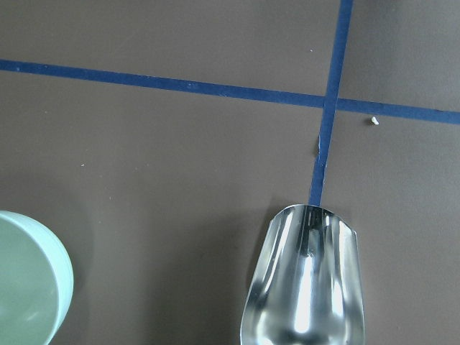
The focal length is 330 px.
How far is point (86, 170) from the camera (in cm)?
31.1
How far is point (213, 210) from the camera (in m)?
0.30
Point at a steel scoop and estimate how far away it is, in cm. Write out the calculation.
Pixel: (304, 301)
Endpoints: (254, 274), (359, 274)
Size in the image = 359 - 254 = 105 px
True size ≈ 8.9 cm
Depth = focal length * true size / size in the image = 330 * 8.9 / 105 = 28.0 cm
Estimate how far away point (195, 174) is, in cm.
30.0
